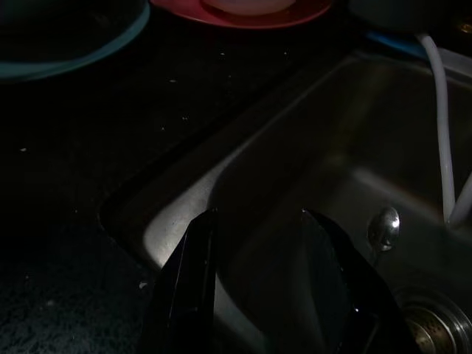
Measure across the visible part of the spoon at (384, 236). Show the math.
Real size: about 4.4 cm
Edges: (370, 222), (393, 245)
Apparent size = sqrt((393 - 370)^2 + (245 - 222)^2) = 33 px
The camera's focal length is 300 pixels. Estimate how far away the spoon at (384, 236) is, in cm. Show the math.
Depth = focal length * real size / apparent size = 300 * 4.4 / 33 = 40.0 cm
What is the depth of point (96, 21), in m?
0.289
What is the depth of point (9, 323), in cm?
12.3
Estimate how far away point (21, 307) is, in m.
0.128
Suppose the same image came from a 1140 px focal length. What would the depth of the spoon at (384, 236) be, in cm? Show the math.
Depth = focal length * real size / apparent size = 1140 * 4.4 / 33 = 152.0 cm
